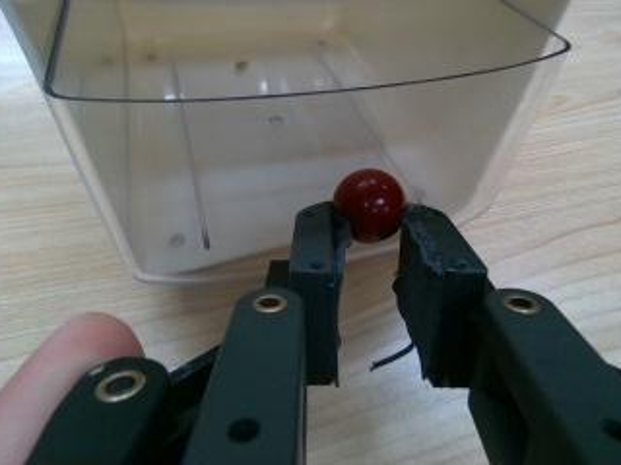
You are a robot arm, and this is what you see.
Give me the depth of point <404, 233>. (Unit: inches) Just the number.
3.9
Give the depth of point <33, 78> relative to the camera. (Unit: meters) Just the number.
0.233
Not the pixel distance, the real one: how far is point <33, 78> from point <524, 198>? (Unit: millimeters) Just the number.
264
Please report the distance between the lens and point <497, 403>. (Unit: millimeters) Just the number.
70
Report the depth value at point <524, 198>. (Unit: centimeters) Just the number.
19.8
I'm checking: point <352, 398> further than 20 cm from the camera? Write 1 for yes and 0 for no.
0
